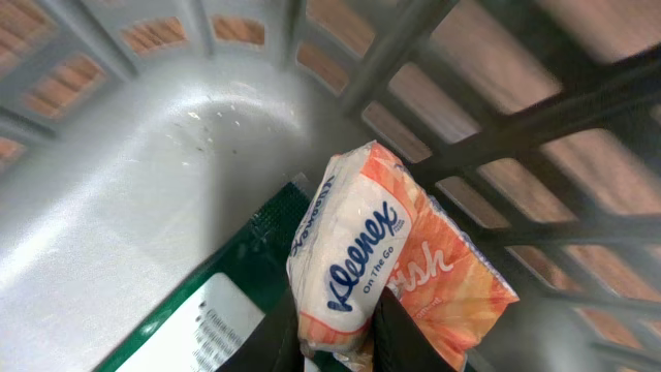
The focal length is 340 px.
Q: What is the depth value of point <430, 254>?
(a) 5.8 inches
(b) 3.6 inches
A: b
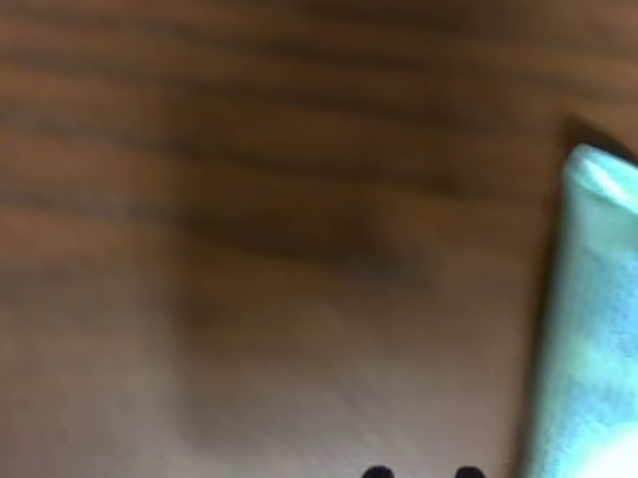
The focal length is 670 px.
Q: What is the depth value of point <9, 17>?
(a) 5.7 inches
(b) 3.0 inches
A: a
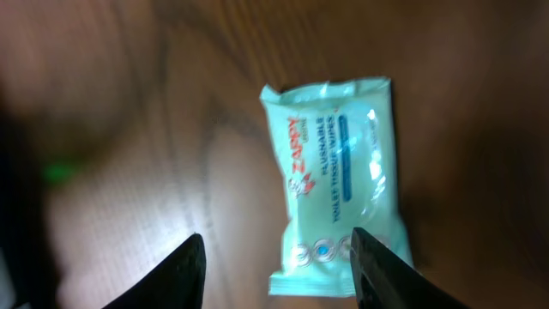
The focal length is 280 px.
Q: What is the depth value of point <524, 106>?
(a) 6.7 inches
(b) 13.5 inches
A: a
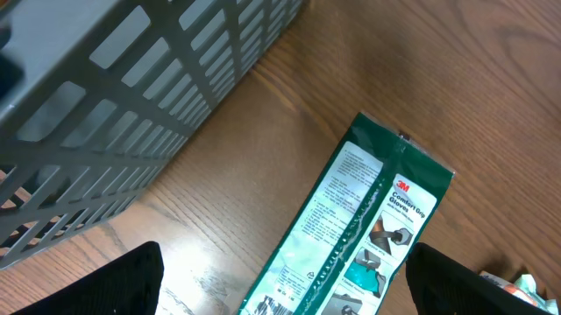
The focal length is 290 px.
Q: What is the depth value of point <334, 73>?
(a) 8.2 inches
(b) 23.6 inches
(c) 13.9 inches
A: c
